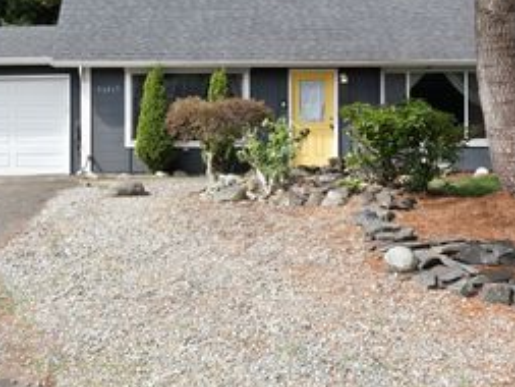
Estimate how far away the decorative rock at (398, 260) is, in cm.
705.9
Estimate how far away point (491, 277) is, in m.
6.62
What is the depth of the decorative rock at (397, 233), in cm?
769.5
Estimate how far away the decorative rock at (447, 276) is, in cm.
677.1
